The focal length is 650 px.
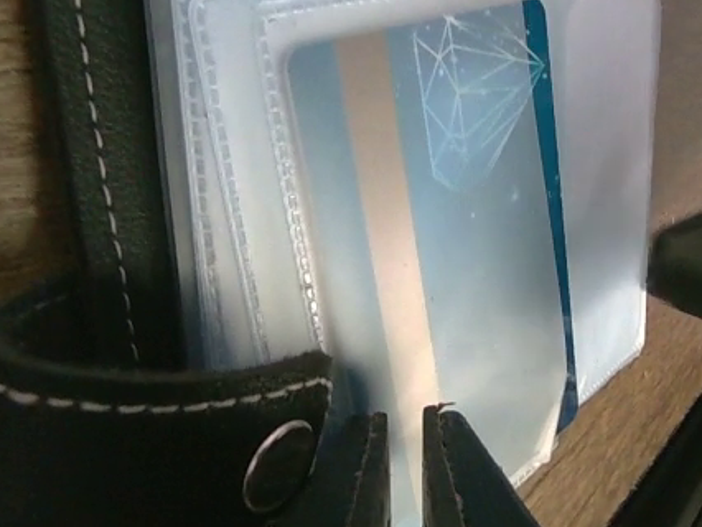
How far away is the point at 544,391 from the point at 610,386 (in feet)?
0.220

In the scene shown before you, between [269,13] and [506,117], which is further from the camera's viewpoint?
[506,117]

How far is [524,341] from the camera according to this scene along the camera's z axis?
127mm

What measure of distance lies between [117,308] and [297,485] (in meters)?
0.028

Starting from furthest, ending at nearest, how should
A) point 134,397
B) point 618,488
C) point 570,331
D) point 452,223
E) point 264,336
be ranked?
point 618,488 → point 570,331 → point 452,223 → point 264,336 → point 134,397

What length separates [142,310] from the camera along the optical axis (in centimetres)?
7.5

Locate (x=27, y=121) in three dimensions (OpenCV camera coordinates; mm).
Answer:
(-34, -15, 69)

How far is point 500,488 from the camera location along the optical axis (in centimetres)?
6.8

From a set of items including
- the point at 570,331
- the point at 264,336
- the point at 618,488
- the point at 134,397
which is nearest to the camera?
the point at 134,397

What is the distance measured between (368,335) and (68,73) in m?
0.051

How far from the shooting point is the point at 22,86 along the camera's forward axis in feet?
0.223

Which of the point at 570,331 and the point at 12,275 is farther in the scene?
the point at 570,331

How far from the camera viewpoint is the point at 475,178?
4.24 inches

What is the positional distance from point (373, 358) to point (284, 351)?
1.7 centimetres

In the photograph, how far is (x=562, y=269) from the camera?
13.5 cm

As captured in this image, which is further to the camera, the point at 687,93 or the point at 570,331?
the point at 687,93

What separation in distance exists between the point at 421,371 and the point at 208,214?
1.83 inches

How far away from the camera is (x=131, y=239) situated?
73mm

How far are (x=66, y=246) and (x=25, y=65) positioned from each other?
0.020 meters

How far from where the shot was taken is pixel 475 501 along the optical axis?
2.58 inches

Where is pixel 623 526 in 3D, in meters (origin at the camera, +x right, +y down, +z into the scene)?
(0.094, 0.091, 0.222)

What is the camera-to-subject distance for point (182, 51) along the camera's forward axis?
68 millimetres

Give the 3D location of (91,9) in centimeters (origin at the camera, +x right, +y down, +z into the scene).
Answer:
(-2.7, -2.7, 6.7)
